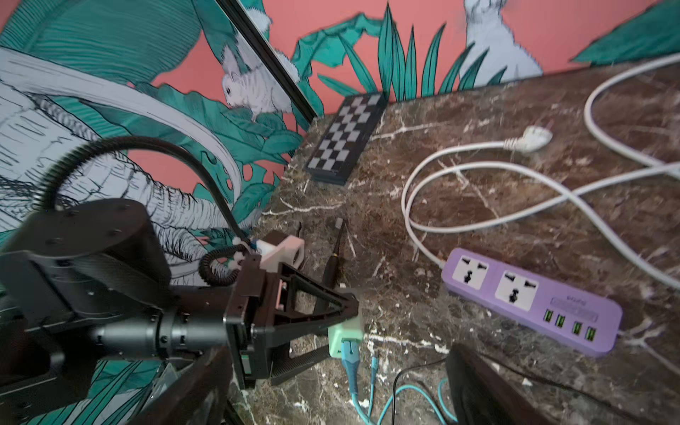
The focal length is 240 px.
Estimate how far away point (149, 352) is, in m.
0.180
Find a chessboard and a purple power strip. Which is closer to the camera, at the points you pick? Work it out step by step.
Chessboard: pixel (331, 163), depth ~ 56.1 cm
Purple power strip: pixel (563, 312), depth ~ 24.3 cm
Comparison: 24.3 < 56.1
Closer to the camera: purple power strip
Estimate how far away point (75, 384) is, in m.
0.164
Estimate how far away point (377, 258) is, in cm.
42.2
